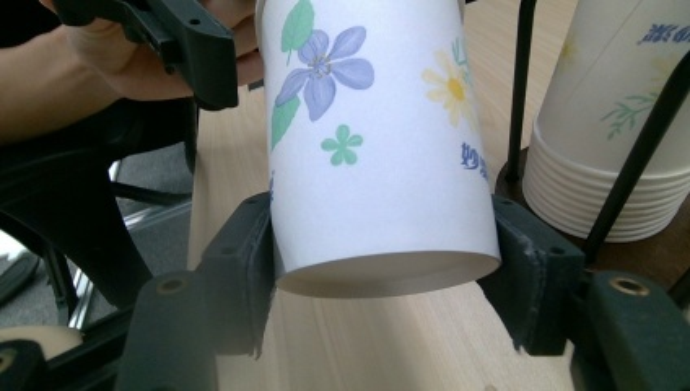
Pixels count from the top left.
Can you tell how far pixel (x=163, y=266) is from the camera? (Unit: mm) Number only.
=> 1145
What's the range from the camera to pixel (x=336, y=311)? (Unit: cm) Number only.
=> 20.1
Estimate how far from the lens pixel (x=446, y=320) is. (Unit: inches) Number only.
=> 7.2
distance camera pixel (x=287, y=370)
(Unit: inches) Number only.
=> 7.3
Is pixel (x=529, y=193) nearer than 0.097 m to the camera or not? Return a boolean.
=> false
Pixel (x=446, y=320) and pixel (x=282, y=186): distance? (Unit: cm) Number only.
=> 14.5
